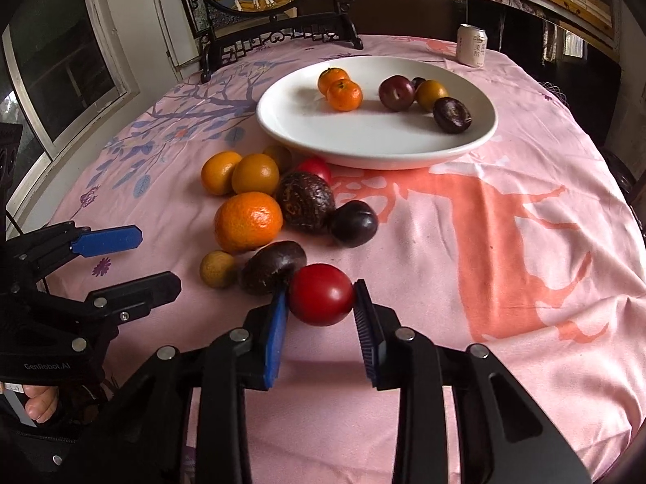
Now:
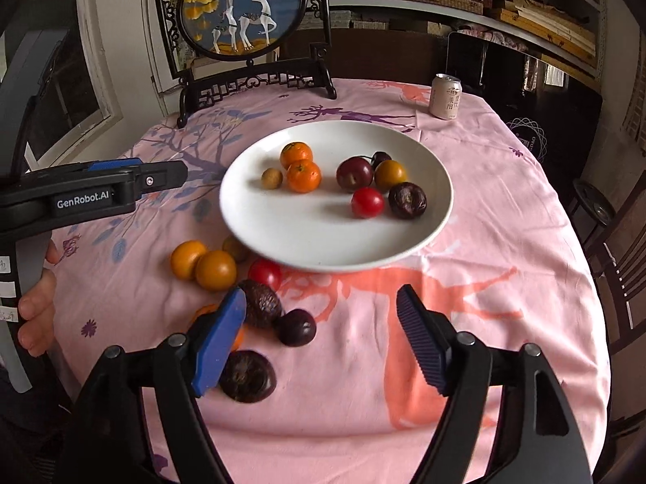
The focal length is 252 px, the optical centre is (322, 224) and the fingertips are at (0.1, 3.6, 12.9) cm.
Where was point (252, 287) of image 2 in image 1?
[301, 175]
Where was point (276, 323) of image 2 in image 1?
[329, 219]
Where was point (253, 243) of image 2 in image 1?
[298, 142]
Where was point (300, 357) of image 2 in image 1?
[359, 261]
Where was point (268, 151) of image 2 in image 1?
[303, 81]
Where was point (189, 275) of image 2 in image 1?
[223, 186]
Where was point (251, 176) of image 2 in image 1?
[288, 101]
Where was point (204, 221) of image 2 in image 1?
[238, 144]
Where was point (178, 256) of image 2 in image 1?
[211, 167]
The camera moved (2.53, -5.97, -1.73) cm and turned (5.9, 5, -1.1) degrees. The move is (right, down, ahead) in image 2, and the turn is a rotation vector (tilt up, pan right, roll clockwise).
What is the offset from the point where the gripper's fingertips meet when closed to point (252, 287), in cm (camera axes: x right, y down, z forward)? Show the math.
In image 1: (301, 175)
Lens distortion: small
Corrected for the turn = (301, 175) rotated by (-5.9, -5, 1.1) degrees = (280, 201)
Disparity in y = 201 − 287 = -86 px
Pixels from centre = 201 − 224 = -23 px
Depth = (focal length × move down − pixels from centre × move ahead) ÷ disparity = (252 × (-5.97) − (-23) × (-1.73)) ÷ (-86) = (-1504.44 − 39.79) ÷ (-86) = -1544.23 ÷ (-86) = 18.0 cm
Right of the camera ≈ -5.3 cm
Down from the camera ≈ 4.7 cm
From the fingertips = (right, down, depth) − fingertips = (-5.3, 4.7, 18.0) − (0.1, 3.6, 12.9) = (-5.4, 1.1, 5.1) cm
Between the fingers? no
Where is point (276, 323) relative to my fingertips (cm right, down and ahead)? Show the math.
In image 1: (329, 219)
Lens distortion: too large to triangulate
Depth ≈ 16.8 cm
Right of the camera ≈ -3.3 cm
Down from the camera ≈ 7.1 cm
From the fingertips = (right, down, depth) − fingertips = (-3.3, 7.1, 16.8) − (0.1, 3.6, 12.9) = (-3.4, 3.5, 3.9) cm
Between the fingers? no
